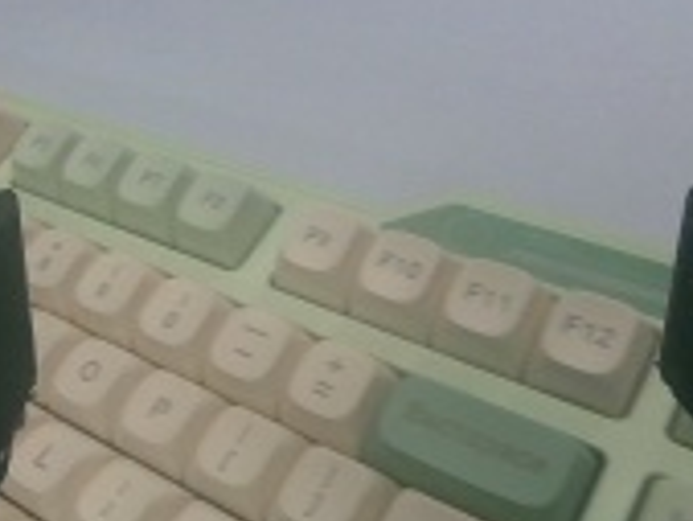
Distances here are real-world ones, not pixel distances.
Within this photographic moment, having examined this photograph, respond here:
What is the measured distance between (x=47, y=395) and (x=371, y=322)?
0.068 m

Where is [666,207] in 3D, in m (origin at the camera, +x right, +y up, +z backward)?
(0.079, 0.013, -0.226)

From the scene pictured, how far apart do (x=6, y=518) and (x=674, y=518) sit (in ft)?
0.377

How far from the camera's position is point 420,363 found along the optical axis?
0.168 meters

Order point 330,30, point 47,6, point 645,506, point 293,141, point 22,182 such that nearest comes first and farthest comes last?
point 645,506 < point 22,182 < point 293,141 < point 330,30 < point 47,6

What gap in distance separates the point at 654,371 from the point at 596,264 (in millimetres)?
27

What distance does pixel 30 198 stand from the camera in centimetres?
22.1

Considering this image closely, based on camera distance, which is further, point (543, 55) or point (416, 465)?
point (543, 55)

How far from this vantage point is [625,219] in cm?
22.5

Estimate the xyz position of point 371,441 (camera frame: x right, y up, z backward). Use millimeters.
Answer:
(4, -31, -157)

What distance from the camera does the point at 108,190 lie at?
208 millimetres

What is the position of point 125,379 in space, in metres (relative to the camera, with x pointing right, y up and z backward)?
(-0.044, -0.024, -0.176)

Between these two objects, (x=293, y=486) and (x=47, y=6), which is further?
(x=47, y=6)

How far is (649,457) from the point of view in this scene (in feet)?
0.488

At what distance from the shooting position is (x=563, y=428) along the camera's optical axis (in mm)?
155

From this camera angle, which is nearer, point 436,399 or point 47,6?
point 436,399

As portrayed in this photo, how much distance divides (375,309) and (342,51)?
143 mm

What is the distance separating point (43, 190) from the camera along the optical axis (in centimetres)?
22.1

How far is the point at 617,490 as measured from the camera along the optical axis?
14.7cm

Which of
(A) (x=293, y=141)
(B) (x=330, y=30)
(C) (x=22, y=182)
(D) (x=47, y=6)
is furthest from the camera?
(D) (x=47, y=6)

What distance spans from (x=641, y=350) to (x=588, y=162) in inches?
3.76

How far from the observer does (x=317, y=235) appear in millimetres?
184

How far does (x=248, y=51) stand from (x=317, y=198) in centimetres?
11.9
